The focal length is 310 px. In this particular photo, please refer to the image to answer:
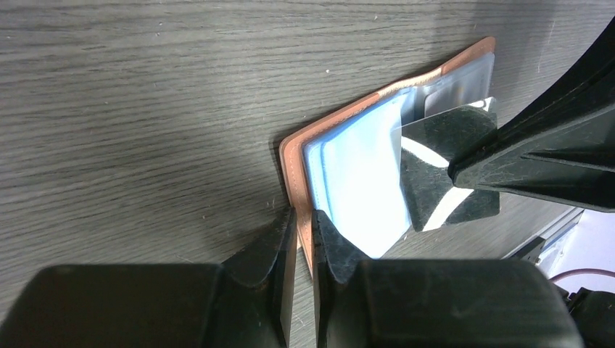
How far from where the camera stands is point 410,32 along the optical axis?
0.151 meters

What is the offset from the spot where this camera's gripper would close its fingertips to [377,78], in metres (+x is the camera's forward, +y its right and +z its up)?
(0.001, 0.036, 0.065)

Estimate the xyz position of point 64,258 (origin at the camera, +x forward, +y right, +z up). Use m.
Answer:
(0.102, -0.080, -0.027)

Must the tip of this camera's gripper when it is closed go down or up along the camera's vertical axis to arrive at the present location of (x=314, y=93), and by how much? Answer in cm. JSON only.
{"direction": "up", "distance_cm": 5.3}

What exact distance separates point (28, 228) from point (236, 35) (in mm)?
87

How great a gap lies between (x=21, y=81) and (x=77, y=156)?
0.023 m

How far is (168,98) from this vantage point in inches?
3.98

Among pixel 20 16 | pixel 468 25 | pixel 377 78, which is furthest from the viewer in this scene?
pixel 468 25

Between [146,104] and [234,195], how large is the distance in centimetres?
4.9

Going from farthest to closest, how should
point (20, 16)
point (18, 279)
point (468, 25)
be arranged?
point (468, 25)
point (18, 279)
point (20, 16)

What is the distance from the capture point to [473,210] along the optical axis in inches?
7.55

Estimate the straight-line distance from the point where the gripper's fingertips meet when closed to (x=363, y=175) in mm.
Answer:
37

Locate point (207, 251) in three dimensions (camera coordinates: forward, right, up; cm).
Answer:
(13.3, -4.3, -3.2)

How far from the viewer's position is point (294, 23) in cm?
11.5

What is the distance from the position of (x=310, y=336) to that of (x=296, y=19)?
0.191 m

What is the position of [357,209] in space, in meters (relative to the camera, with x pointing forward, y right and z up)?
(0.166, 0.026, -0.018)

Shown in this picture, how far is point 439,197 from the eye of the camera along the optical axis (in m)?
0.187

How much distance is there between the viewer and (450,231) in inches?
10.76

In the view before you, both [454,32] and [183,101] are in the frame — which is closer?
[183,101]

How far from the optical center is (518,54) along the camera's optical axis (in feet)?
0.719

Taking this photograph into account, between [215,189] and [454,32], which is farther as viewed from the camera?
[454,32]

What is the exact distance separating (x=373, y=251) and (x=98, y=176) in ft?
0.479

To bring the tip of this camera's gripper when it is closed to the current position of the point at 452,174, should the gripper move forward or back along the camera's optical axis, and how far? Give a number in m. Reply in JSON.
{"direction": "forward", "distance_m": 0.028}

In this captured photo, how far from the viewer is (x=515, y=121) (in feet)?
0.536

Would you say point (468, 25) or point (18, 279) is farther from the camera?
point (468, 25)

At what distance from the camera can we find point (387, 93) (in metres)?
0.156
